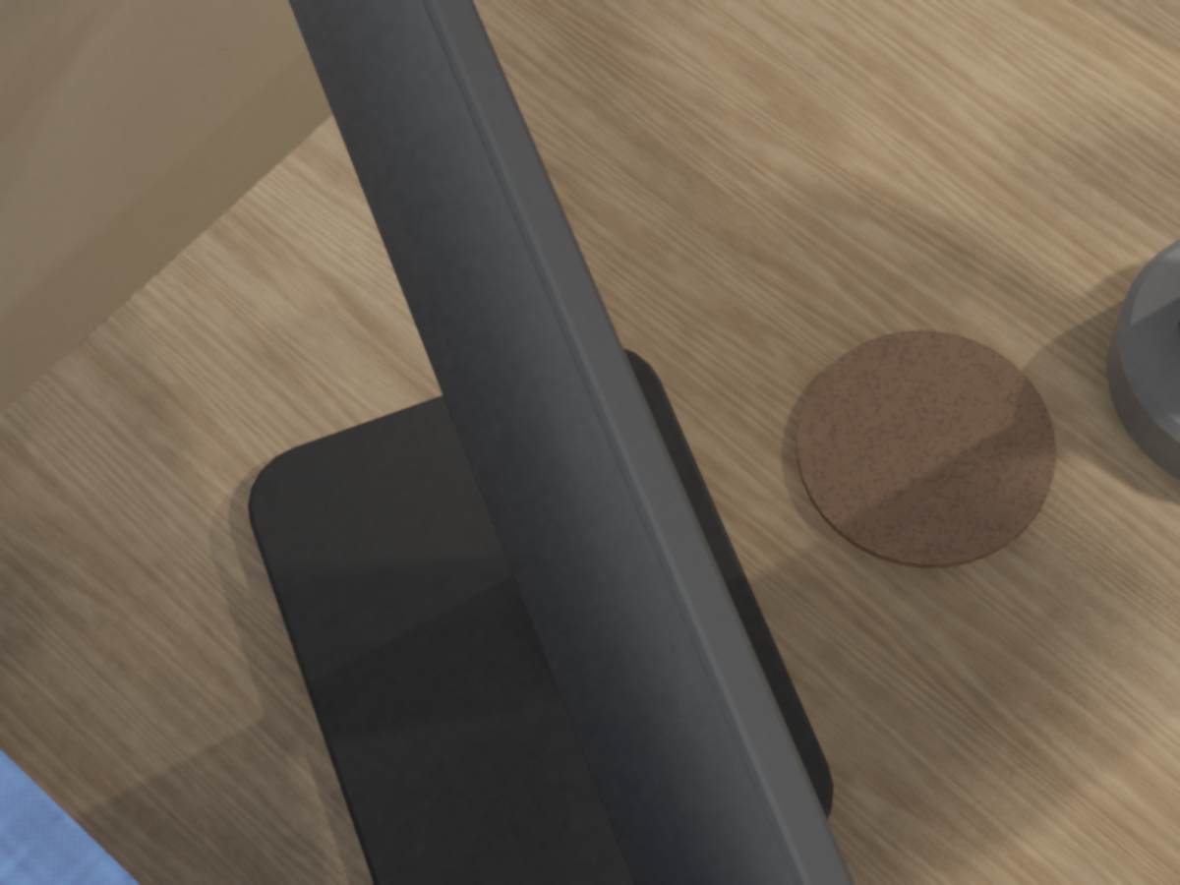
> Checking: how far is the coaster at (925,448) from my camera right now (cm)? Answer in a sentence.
The coaster at (925,448) sits about 92.5 centimeters away.
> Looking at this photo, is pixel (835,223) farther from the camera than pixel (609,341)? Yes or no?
yes
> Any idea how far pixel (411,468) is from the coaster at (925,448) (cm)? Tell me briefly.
Around 20.0 centimeters.
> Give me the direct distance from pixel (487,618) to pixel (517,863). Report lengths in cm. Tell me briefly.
Close to 9.5 centimeters.
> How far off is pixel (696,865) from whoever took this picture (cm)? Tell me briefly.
55.3 centimeters from the camera.
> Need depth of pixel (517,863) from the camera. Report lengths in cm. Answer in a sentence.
Pixel (517,863) sits about 85.5 centimeters away.
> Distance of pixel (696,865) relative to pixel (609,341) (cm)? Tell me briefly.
Best guess: 16.1 centimeters.
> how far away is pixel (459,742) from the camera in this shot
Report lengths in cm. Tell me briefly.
Estimated at 87.5 centimeters.
